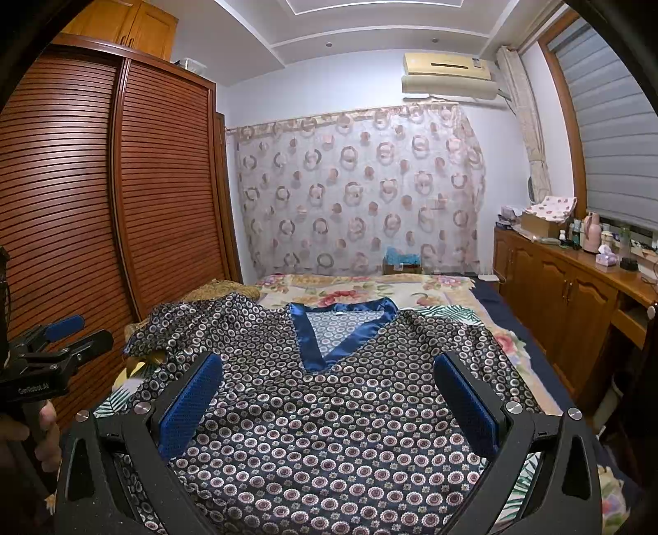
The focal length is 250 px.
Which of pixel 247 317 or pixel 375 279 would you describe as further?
pixel 375 279

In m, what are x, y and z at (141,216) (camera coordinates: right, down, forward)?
(-0.756, -0.271, 0.830)

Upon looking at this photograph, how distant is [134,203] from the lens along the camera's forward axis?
0.782m

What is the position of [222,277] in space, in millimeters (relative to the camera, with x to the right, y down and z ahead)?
(-618, -34, 1457)

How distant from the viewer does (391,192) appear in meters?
2.039

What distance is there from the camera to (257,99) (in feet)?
6.596

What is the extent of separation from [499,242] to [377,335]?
6.610 ft

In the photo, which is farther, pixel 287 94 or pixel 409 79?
pixel 287 94

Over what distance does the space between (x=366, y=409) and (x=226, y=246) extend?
1418mm

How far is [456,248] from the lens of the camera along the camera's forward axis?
2.008m

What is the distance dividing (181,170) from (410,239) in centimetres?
179.8

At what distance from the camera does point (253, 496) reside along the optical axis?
183 mm

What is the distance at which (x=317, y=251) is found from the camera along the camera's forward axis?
7.622ft

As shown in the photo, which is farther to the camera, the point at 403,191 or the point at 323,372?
the point at 403,191

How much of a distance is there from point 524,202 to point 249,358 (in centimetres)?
248.2

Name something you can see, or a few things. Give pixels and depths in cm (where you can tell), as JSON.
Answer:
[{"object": "wooden cabinet", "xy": [576, 280]}, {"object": "V-neck band", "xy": [325, 350]}, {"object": "bed", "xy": [432, 288], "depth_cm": 135.6}]

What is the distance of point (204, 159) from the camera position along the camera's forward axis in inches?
47.95

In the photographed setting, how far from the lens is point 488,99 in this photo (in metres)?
1.477
